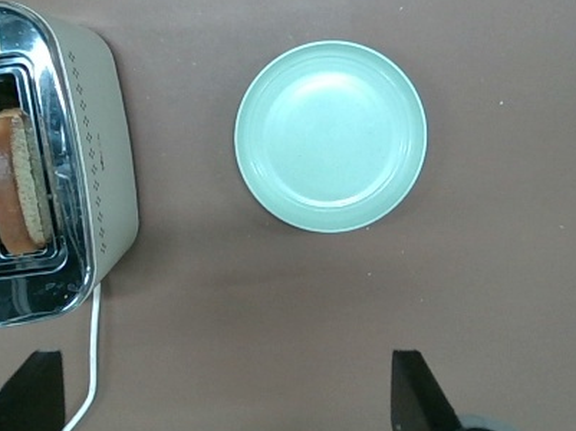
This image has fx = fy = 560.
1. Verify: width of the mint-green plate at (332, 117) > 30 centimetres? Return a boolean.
false
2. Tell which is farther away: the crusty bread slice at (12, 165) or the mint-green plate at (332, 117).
the mint-green plate
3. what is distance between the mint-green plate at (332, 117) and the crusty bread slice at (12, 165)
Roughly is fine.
approximately 32 centimetres
